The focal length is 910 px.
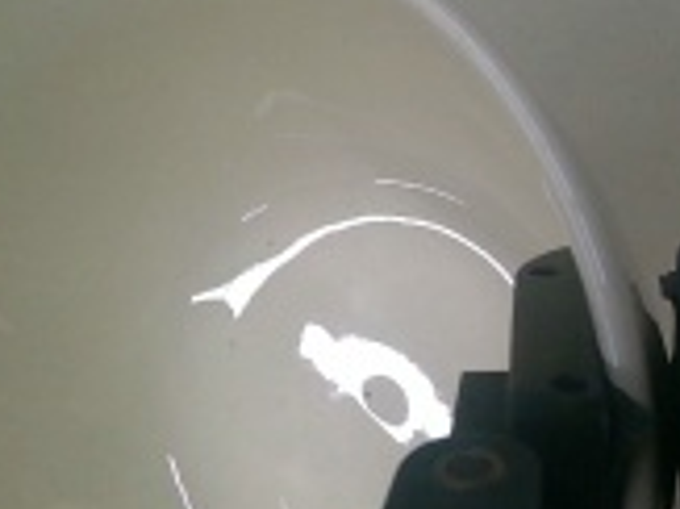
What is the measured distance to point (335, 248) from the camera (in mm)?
157

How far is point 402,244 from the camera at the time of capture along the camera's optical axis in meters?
0.15

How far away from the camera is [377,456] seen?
0.16 m

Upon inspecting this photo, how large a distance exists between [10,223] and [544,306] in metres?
0.10

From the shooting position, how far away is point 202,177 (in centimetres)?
15.4

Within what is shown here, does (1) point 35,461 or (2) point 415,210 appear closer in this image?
(2) point 415,210

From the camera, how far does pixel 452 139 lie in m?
0.13

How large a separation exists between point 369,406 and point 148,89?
0.06m

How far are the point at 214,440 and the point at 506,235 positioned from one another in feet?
0.23

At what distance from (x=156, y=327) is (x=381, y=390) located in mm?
42

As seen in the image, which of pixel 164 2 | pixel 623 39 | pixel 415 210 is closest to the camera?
pixel 164 2

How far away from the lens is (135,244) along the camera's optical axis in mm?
165

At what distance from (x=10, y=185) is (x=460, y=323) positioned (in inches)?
2.84

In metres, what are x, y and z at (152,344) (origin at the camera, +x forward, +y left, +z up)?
(0.174, 0.032, -0.016)

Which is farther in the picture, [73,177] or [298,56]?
[73,177]

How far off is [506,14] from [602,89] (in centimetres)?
2.8

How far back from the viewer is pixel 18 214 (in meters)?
0.16

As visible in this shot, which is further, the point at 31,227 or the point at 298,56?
the point at 31,227

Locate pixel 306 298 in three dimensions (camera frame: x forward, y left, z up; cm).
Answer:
(16.3, 0.5, -0.8)

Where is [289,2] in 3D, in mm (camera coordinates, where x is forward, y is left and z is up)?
(110, 5, 29)

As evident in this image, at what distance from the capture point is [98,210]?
0.16 m

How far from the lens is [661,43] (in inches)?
6.48

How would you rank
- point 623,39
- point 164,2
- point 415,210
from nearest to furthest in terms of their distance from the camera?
1. point 164,2
2. point 415,210
3. point 623,39
